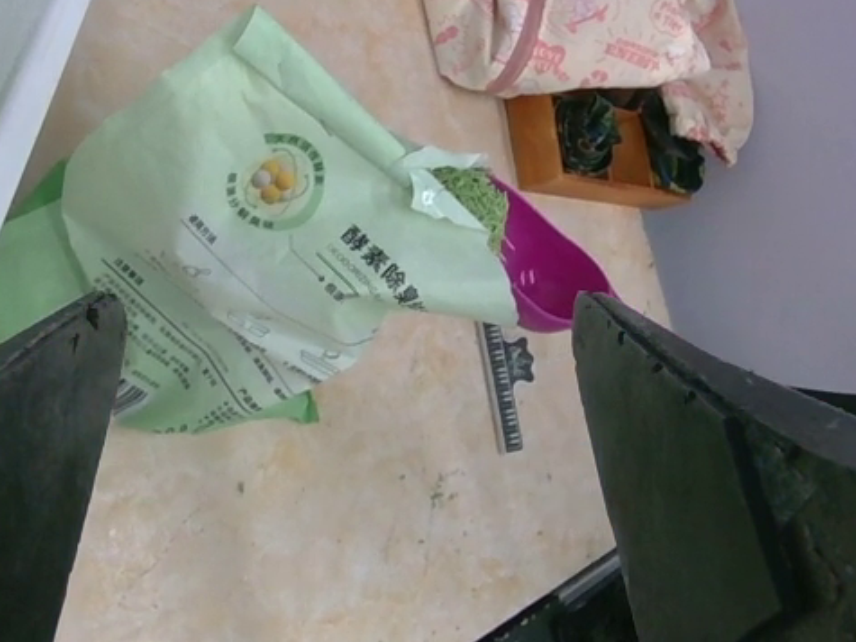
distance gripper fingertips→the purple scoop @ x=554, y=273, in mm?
317
